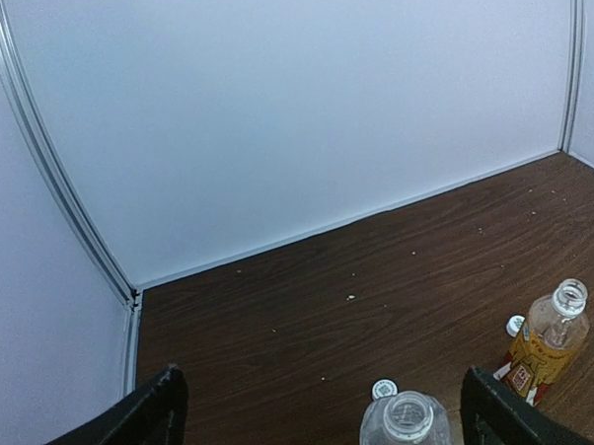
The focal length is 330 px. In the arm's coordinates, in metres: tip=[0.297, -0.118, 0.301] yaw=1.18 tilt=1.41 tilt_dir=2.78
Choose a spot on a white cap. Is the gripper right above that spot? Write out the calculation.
White cap: pixel (385, 388)
Spot straight below the gripper: below the picture
Offset right in the picture ~ 0.030 m
Offset up in the picture ~ 0.135 m
Picture right, in the arm's axes = (cos(yaw), sin(yaw)) = (cos(1.18), sin(1.18)) = (0.381, 0.925)
Picture up, in the arm's axes = (-sin(yaw), cos(yaw)) = (-0.925, 0.381)
Move = offset right * picture right + offset up * picture up = 0.030 * (0.381, 0.925) + 0.135 * (-0.925, 0.381) = (-0.113, 0.079) m
Target = tip + move = (0.297, -0.118) + (-0.113, 0.079) = (0.184, -0.039) m
Distance to move = sqrt((-0.113)**2 + 0.079**2) = 0.138 m
Lined up (within 0.02 m)? 0.138 >= 0.02, so no
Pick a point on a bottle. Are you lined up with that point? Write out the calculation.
Bottle: pixel (552, 335)
Spot straight below the gripper: below the picture
Offset right in the picture ~ 0.179 m
Offset up in the picture ~ 0.087 m
Picture right, in the arm's axes = (cos(yaw), sin(yaw)) = (cos(1.18), sin(1.18)) = (0.381, 0.925)
Picture up, in the arm's axes = (-sin(yaw), cos(yaw)) = (-0.925, 0.381)
Move = offset right * picture right + offset up * picture up = 0.179 * (0.381, 0.925) + 0.087 * (-0.925, 0.381) = (-0.012, 0.199) m
Target = tip + move = (0.297, -0.118) + (-0.012, 0.199) = (0.285, 0.081) m
Distance to move = sqrt((-0.012)**2 + 0.199**2) = 0.199 m
Lined up (within 0.02 m)? 0.199 >= 0.02, so no
